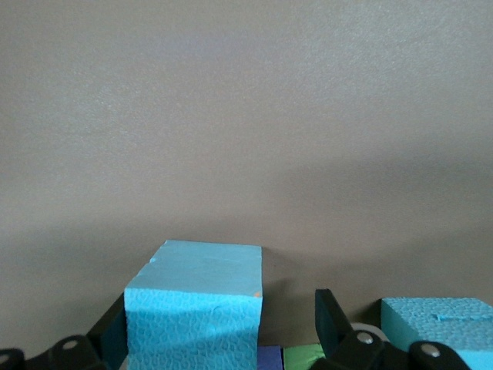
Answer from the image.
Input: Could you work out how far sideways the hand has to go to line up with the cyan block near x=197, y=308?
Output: 11 millimeters left.
